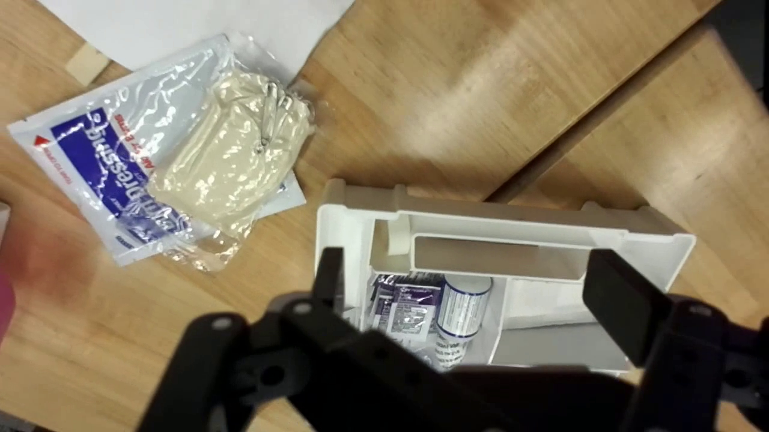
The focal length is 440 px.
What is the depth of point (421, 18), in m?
0.233
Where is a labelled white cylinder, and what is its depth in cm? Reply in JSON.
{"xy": [464, 306], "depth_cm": 29.2}
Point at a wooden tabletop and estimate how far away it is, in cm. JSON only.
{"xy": [414, 108], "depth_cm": 25.8}
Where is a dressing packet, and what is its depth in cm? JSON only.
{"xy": [97, 156], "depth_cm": 25.5}
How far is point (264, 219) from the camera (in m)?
0.296
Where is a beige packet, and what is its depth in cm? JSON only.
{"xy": [228, 156], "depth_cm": 24.7}
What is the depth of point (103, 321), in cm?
33.7
